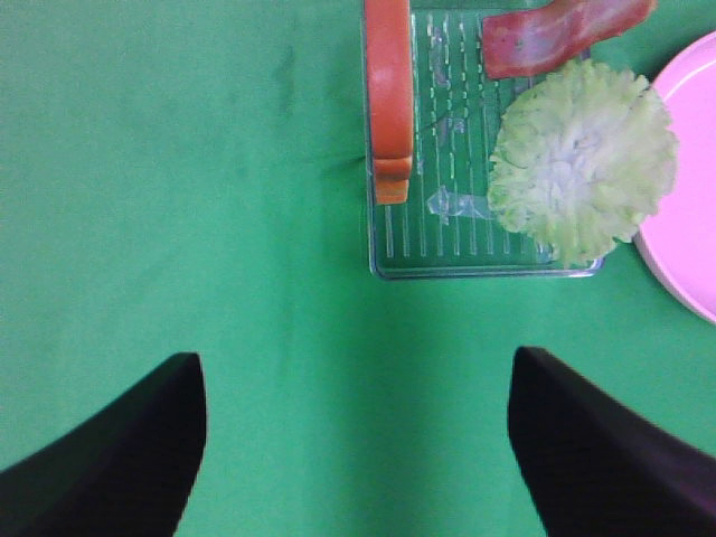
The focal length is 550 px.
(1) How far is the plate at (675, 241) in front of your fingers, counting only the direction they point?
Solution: The remaining forward travel before the fingers are even with the plate at (675, 241) is 236 millimetres.
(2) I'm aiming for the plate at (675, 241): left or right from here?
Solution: Measured against the claw, the plate at (675, 241) lies right.
